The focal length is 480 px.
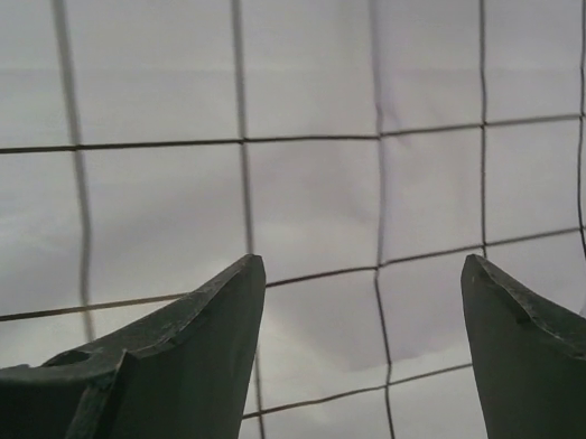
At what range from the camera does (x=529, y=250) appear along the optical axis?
1.072ft

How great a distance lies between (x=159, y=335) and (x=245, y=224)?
19.1 cm

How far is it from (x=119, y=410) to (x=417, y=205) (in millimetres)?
258

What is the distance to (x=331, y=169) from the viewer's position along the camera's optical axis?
0.283 metres

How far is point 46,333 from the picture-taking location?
0.268 m

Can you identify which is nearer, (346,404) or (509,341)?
(509,341)

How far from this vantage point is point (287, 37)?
26.2 centimetres

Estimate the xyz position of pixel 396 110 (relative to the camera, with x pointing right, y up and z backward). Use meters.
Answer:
(0.062, 0.066, -0.284)

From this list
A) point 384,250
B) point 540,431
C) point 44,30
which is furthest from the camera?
point 384,250

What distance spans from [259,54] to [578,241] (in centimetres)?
26.5

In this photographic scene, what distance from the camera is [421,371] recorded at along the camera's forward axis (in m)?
0.325

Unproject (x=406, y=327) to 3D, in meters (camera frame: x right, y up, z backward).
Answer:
(0.076, -0.072, -0.316)

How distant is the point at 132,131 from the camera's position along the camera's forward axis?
0.257 m

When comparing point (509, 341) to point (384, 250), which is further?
point (384, 250)

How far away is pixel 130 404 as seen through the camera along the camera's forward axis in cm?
6.8

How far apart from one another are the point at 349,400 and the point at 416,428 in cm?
6.1

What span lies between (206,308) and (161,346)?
19 mm

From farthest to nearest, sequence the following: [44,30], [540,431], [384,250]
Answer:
[384,250], [44,30], [540,431]

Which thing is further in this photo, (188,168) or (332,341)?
(332,341)

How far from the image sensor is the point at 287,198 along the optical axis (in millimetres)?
281

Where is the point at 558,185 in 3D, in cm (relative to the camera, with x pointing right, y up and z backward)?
(19.0, 2.4, -32.1)

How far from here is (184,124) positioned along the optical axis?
0.857ft

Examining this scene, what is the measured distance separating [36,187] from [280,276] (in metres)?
0.131
